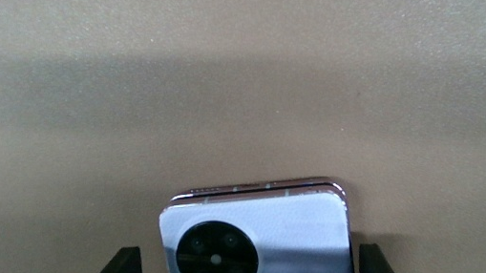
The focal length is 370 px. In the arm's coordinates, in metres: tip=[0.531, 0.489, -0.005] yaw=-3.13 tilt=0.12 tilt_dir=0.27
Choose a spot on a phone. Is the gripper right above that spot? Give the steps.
Phone: pixel (259, 260)
Where the gripper would land: (251, 251)
Error right in the image ≈ 0.007 m
Error up in the image ≈ 0.008 m (as if seen from straight overhead; perspective puts the point's pixel below the landing spot)
Image right, in the arm's axes = (cos(yaw), sin(yaw)) = (cos(-3.13), sin(-3.13)) = (-1.000, -0.012)
Image up, in the arm's axes = (-sin(yaw), cos(yaw)) = (0.012, -1.000)
Move = error right × image right + error up × image up = 0.007 × (-1.000, -0.012) + 0.008 × (0.012, -1.000) = (-0.007, -0.008) m
New position = tip + move = (0.531, 0.489) + (-0.007, -0.008) = (0.524, 0.481) m
Distance to move = √((-0.007)² + (-0.008)²) = 0.011 m
Lined up (within 0.02 m)? 0.011 < 0.02, so yes
